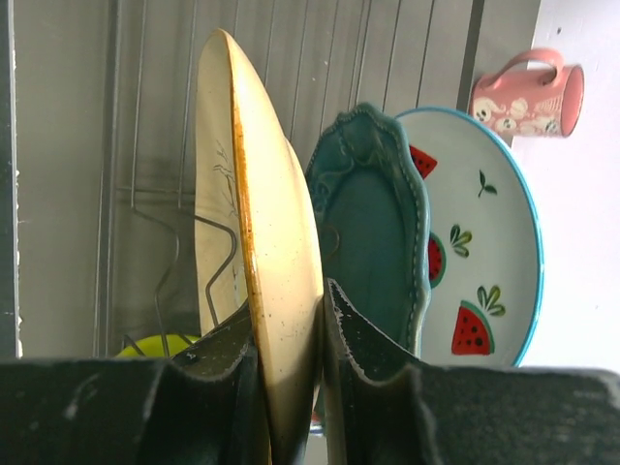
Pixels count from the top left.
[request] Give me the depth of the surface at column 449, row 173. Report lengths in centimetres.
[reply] approximately 23.8 cm
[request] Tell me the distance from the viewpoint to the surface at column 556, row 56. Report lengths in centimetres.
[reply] approximately 43.6 cm
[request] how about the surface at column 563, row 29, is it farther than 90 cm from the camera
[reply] nope
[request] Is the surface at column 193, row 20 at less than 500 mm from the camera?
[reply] yep
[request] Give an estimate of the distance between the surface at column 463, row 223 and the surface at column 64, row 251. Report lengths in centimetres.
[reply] approximately 24.3 cm
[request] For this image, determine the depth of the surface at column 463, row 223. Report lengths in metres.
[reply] approximately 0.229 m
